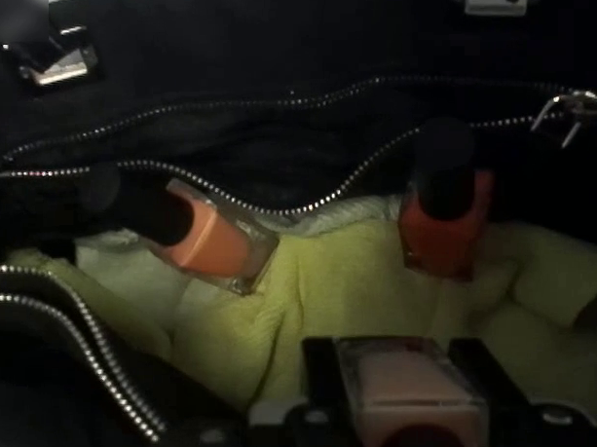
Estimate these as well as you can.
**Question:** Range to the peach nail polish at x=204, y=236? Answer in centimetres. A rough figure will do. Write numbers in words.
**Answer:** Twenty-four centimetres.

